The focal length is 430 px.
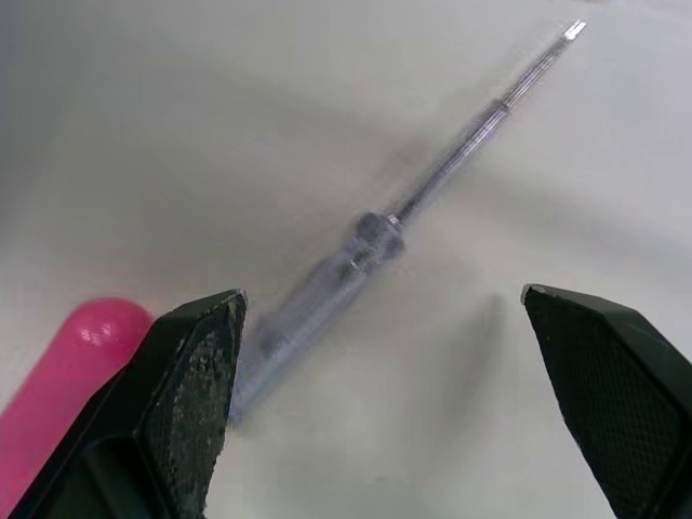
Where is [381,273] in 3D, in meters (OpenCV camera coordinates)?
(0.008, 0.002, 0.104)

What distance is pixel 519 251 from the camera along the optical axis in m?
0.10

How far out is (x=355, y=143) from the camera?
10.0cm

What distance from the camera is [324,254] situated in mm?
103

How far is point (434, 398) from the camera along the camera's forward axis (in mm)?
108

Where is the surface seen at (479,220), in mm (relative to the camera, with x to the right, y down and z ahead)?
(32, -10, 102)

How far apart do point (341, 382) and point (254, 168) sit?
5.7 centimetres

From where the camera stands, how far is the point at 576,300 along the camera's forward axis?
0.08 metres

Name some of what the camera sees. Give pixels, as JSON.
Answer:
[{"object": "clear-handled screwdriver", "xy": [368, 254]}]

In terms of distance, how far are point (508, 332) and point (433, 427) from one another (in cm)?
3.1

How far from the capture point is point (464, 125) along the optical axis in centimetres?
9.9

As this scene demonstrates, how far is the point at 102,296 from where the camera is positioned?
102 millimetres

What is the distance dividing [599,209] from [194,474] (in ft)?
0.34

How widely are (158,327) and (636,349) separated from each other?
0.08 m

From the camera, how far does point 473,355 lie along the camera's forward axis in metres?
0.11
